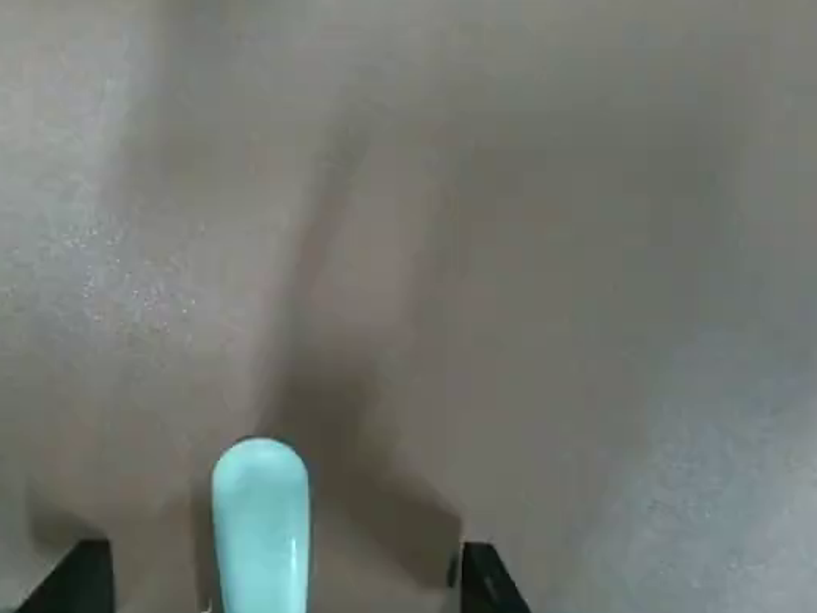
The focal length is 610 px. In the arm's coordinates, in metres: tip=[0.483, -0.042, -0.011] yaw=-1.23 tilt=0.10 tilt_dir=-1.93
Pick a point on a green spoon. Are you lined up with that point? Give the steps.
Green spoon: at (264, 576)
Spot straight below the gripper: (290, 553)
Offset right in the picture ~ -0.006 m
Offset up in the picture ~ 0.004 m
Picture right, in the arm's axes = (cos(yaw), sin(yaw)) = (cos(-1.23), sin(-1.23)) = (0.334, -0.942)
Picture up, in the arm's axes = (-sin(yaw), cos(yaw)) = (0.942, 0.334)
Move = offset right * picture right + offset up * picture up = -0.006 * (0.334, -0.942) + 0.004 * (0.942, 0.334) = (0.002, 0.007) m
Target = tip + move = (0.483, -0.042) + (0.002, 0.007) = (0.485, -0.035) m
Distance to move = sqrt(0.002**2 + 0.007**2) = 0.007 m
Lined up (within 0.02 m)? 0.007 < 0.02, so yes
